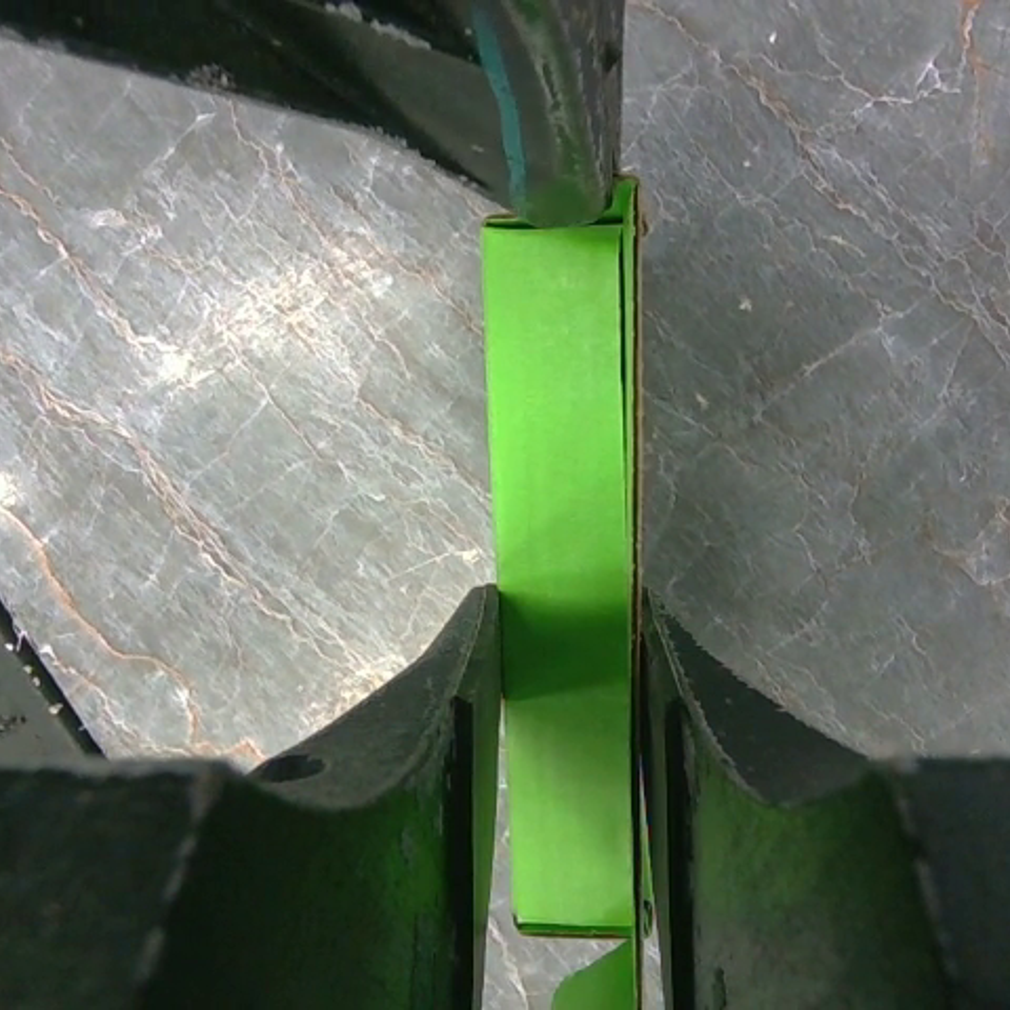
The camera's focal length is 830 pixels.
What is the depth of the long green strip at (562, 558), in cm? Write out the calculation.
Physical span ≈ 2.3 cm
Endpoints: (497, 558), (634, 558)
Apparent span = 634 − 497 = 137 px
Depth = focal length × physical span ÷ apparent span = 830 × 2.3 ÷ 137 = 13.9 cm
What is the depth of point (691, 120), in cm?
20.0
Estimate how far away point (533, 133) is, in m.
0.09
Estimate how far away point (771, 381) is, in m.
0.21
